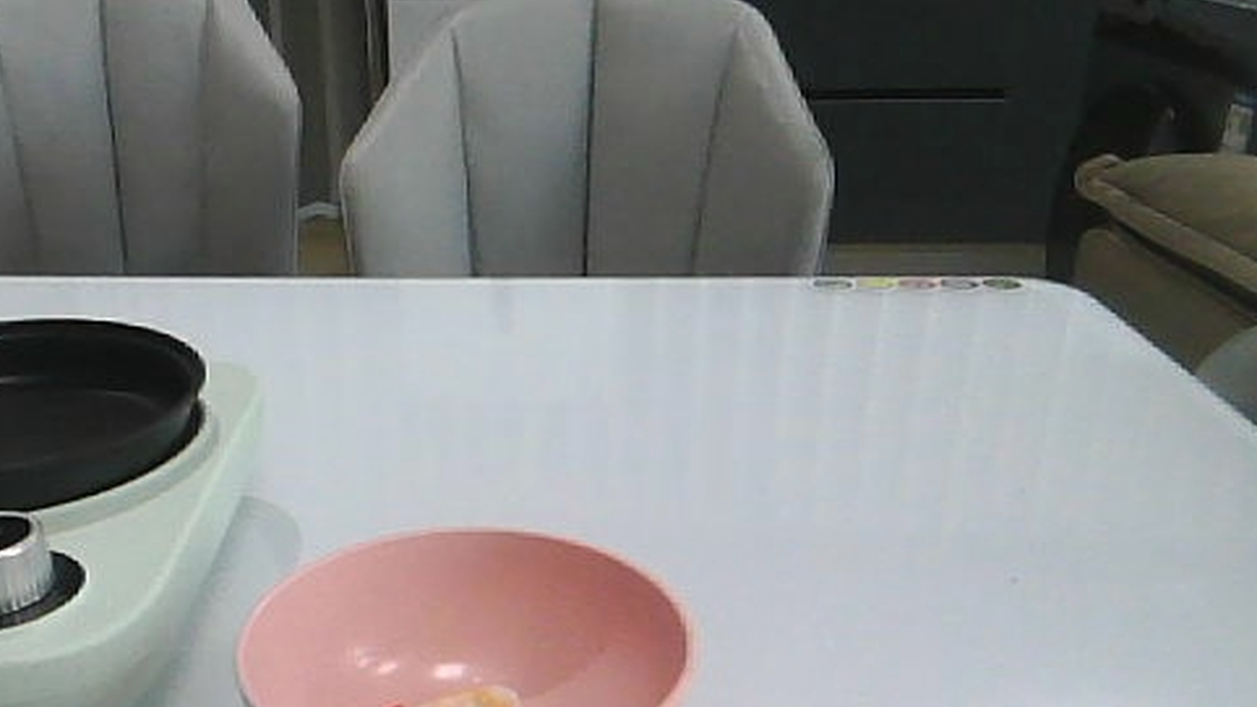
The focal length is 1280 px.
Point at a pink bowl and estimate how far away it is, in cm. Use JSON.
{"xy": [470, 632], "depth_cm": 42.3}
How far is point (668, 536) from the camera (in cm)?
55.2
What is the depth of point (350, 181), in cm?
126.5
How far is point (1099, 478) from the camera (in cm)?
59.8
